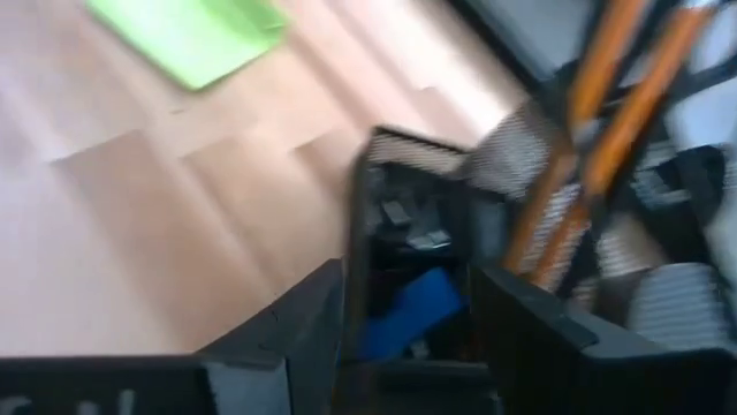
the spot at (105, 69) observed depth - 7 inches
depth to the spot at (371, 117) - 9 inches
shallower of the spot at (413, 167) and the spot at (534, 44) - the spot at (413, 167)
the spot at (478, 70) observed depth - 11 inches
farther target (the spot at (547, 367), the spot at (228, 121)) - the spot at (228, 121)
